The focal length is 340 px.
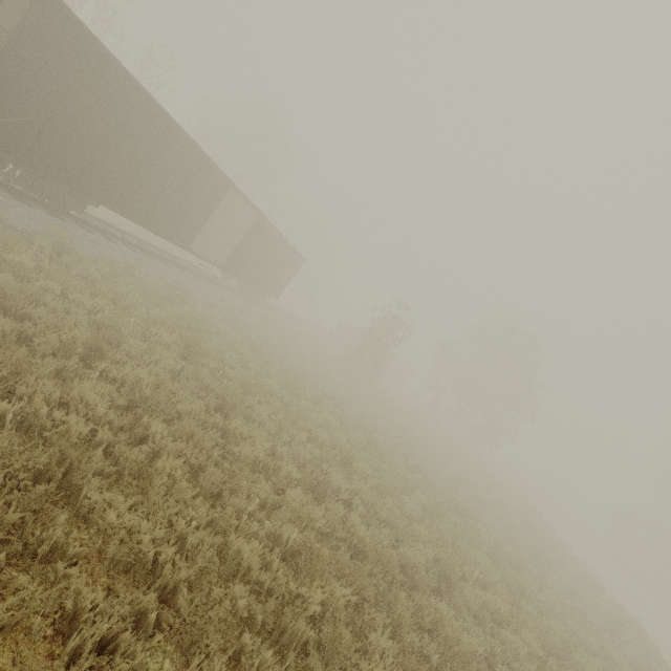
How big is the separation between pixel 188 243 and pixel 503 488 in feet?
90.4

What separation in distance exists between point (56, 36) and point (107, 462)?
1001 cm

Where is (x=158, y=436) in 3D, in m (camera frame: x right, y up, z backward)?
(-2.69, -1.54, -5.12)

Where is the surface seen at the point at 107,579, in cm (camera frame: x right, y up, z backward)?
(-231, -246, -339)

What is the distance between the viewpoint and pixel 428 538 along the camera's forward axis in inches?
321

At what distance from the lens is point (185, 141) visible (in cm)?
1190

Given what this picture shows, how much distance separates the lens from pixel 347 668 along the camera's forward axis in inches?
149

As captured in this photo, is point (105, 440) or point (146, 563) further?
point (105, 440)

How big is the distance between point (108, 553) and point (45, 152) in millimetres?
10558

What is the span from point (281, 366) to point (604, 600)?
1726 centimetres

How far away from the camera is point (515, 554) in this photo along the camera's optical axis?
37.4 ft

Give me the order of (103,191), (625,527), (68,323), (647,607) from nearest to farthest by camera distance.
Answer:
1. (68,323)
2. (103,191)
3. (647,607)
4. (625,527)

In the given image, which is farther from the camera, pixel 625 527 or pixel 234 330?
pixel 625 527

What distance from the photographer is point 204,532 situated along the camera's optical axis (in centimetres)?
428

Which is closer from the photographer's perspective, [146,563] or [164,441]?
[146,563]

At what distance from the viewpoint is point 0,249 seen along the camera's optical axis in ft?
23.5

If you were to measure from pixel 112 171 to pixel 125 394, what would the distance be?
28.4ft

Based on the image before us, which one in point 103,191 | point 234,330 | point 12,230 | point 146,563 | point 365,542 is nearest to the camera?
point 146,563

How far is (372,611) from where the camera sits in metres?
4.86

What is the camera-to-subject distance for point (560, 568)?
1443 centimetres
